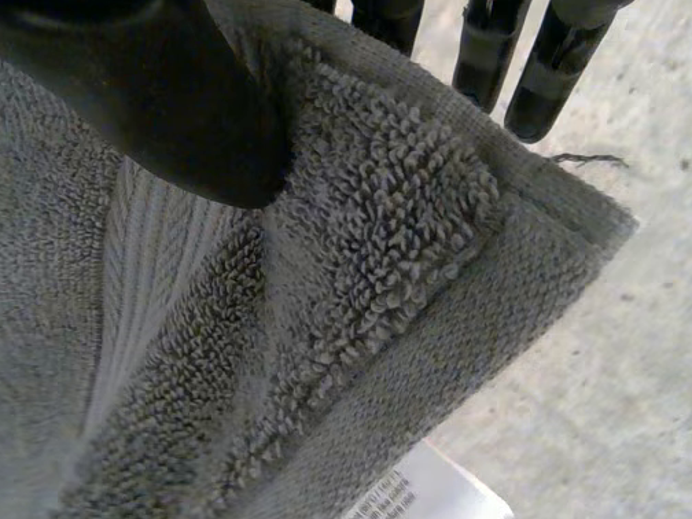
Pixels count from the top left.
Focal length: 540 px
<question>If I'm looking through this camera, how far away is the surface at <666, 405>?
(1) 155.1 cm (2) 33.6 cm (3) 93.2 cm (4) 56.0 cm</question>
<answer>(4)</answer>
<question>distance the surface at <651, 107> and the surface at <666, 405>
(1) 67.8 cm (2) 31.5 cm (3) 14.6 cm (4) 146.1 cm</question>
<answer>(2)</answer>
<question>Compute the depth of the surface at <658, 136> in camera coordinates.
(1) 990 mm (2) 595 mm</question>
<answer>(2)</answer>
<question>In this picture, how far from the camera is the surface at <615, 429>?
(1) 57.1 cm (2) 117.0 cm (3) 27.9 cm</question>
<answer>(1)</answer>
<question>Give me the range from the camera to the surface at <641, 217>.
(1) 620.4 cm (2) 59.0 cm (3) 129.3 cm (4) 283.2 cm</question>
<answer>(2)</answer>
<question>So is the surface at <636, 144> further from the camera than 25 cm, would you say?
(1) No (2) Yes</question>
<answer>(2)</answer>
